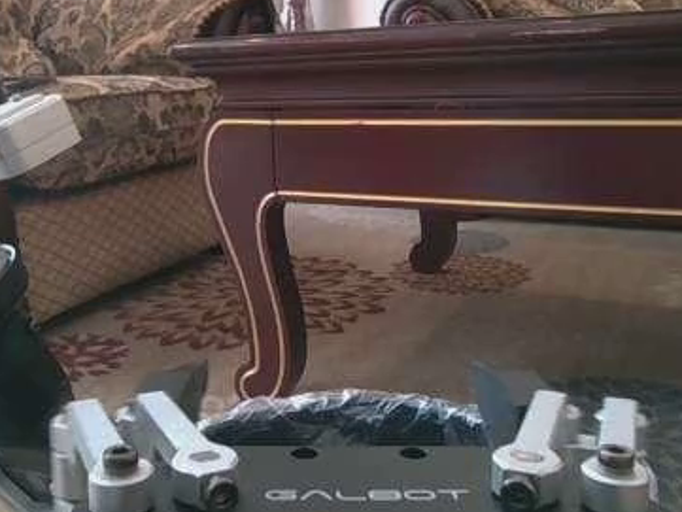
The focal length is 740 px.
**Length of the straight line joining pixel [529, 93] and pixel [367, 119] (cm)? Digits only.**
18.7

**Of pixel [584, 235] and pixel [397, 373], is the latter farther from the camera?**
No.

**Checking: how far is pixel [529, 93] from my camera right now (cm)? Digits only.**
76.6

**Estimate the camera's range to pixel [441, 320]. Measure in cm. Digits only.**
134.1

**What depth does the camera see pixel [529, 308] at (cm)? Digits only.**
138.0

